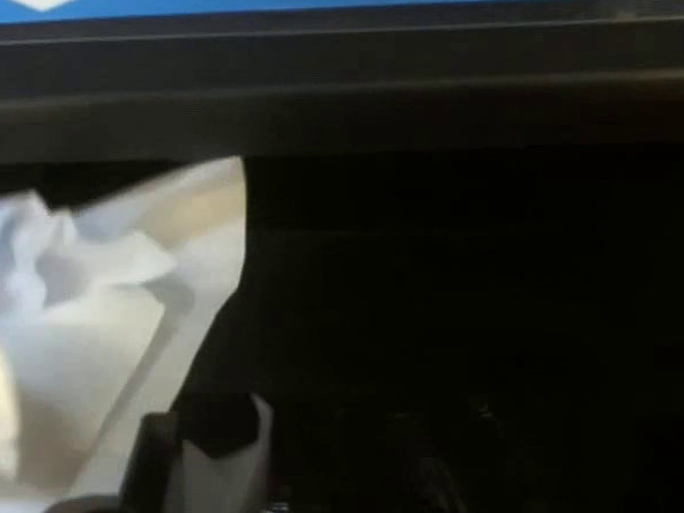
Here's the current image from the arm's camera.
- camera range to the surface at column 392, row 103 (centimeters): 18.2
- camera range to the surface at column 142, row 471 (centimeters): 12.8
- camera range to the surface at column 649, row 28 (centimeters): 18.3
